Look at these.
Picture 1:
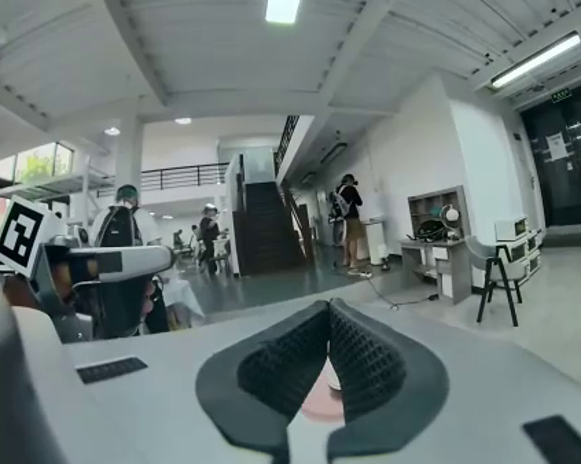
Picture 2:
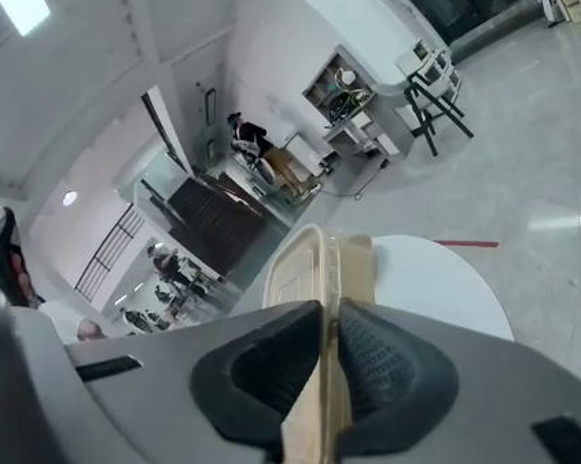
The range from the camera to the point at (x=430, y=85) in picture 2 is 1.3 metres.
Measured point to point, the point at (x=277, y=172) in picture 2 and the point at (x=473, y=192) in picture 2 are 2.9 metres apart.
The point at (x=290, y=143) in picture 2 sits 3.2 metres from the camera.
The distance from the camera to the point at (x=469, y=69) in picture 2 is 1.8 metres.
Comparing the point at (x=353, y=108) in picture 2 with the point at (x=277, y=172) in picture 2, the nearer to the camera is the point at (x=353, y=108) in picture 2.
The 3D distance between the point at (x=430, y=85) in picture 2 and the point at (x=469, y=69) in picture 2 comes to 1.8 metres.
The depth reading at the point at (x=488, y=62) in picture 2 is 1.4 metres.
